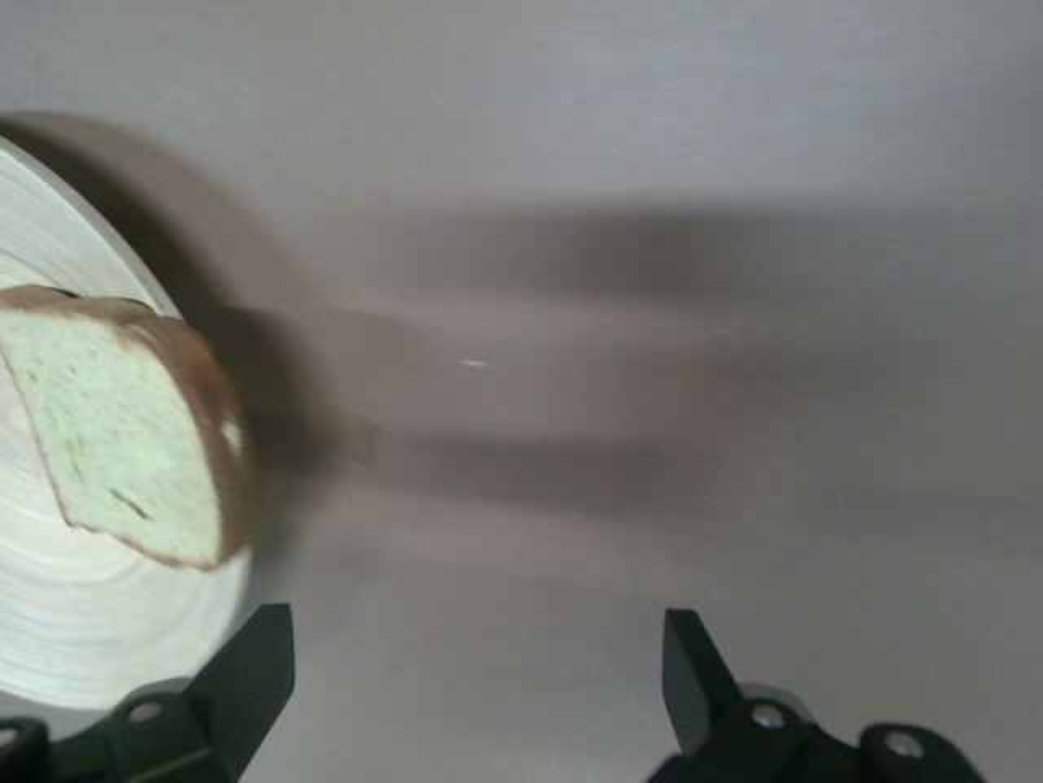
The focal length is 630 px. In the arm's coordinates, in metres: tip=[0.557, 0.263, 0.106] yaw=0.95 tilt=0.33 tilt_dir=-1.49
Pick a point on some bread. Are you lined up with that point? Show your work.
Bread: at (127, 395)
Spot straight below the gripper: (560, 458)
Offset right in the image ≈ -0.152 m
Offset up in the image ≈ 0.036 m
Image right, in the arm's axes = (cos(yaw), sin(yaw)) = (cos(0.95), sin(0.95)) = (0.582, 0.813)
Image up, in the arm's axes = (-sin(yaw), cos(yaw)) = (-0.813, 0.582)
Move = offset right · image right + offset up · image up = -0.152 · (0.582, 0.813) + 0.036 · (-0.813, 0.582) = (-0.118, -0.103) m
Target = tip + move = (0.557, 0.263) + (-0.118, -0.103) = (0.439, 0.160) m
Length of the move = √((-0.118)² + (-0.103)²) = 0.157 m
Lined up (within 0.02 m)? 0.157 ≥ 0.02, so no
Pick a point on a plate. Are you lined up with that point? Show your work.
Plate: at (100, 620)
Spot straight below the gripper: (560, 458)
Offset right in the image ≈ -0.245 m
Offset up in the image ≈ -0.109 m
Image right, in the arm's axes = (cos(yaw), sin(yaw)) = (cos(0.95), sin(0.95)) = (0.582, 0.813)
Image up, in the arm's axes = (-sin(yaw), cos(yaw)) = (-0.813, 0.582)
Move = offset right · image right + offset up · image up = -0.245 · (0.582, 0.813) + (-0.109) · (-0.813, 0.582) = (-0.054, -0.263) m
Target = tip + move = (0.557, 0.263) + (-0.054, -0.263) = (0.503, 0.000) m
Length of the move = √((-0.054)² + (-0.263)²) = 0.268 m
Lined up (within 0.02 m)? 0.268 ≥ 0.02, so no
